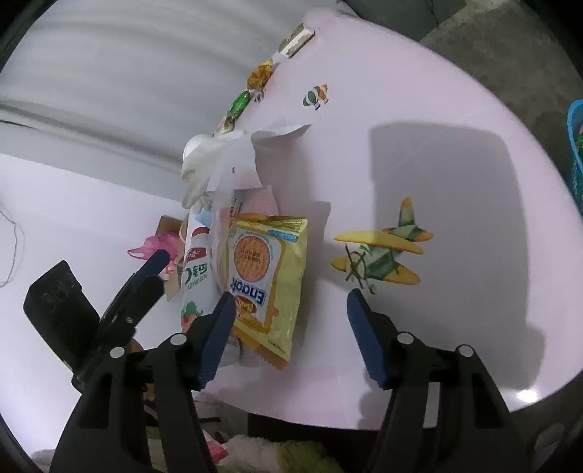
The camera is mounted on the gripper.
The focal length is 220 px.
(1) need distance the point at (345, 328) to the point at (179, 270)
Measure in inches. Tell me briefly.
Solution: Estimated: 49.4 inches.
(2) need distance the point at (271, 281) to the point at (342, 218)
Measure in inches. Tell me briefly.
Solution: Estimated: 2.7 inches.
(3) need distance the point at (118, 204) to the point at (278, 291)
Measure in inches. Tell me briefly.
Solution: Estimated: 56.0 inches.
